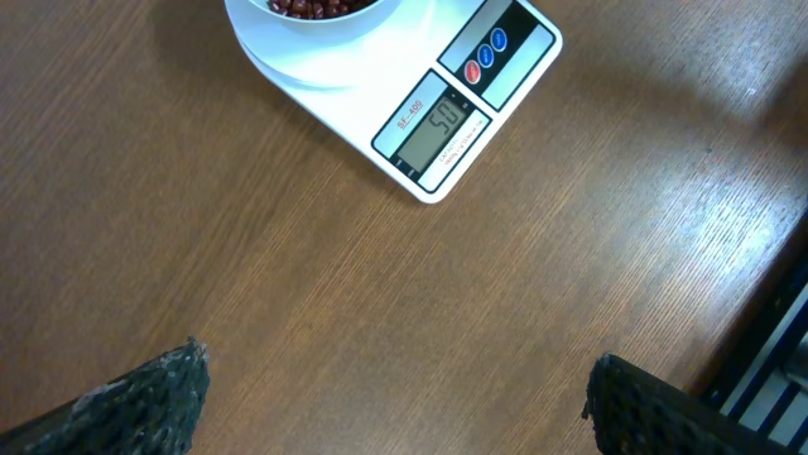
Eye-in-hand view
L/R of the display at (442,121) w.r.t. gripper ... right
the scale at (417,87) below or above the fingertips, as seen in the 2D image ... above
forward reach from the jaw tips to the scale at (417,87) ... 222 millimeters
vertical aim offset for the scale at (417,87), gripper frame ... up by 35 millimeters
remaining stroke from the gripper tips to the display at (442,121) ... 214 millimeters
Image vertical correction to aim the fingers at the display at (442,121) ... up
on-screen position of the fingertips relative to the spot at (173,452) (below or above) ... above
